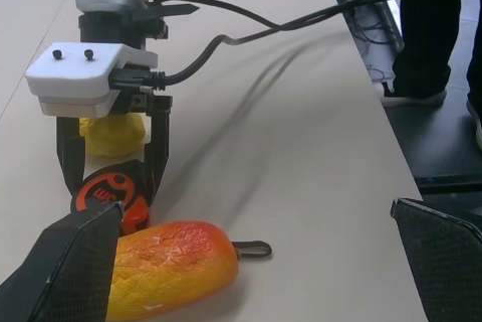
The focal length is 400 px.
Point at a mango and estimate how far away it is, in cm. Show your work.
Pixel: (176, 264)
Opposite edges: (154, 226), (177, 307)
Size in pixels = √((177 − 154)² + (307 − 226)²) = 84 px
Physical size ≈ 5.1 cm
Depth = focal length × physical size ÷ size in pixels = 400 × 5.1 ÷ 84 = 24.3 cm
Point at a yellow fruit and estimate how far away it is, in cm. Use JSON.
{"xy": [113, 135], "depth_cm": 34.3}
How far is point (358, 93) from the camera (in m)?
0.371
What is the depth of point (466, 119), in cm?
115.1
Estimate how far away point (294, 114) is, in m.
0.364
